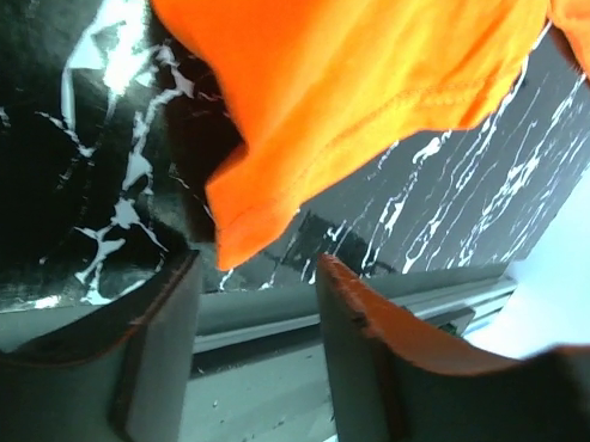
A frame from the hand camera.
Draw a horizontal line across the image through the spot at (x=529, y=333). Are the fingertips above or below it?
above

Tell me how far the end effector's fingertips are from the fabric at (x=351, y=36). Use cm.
7.6

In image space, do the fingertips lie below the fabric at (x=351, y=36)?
yes

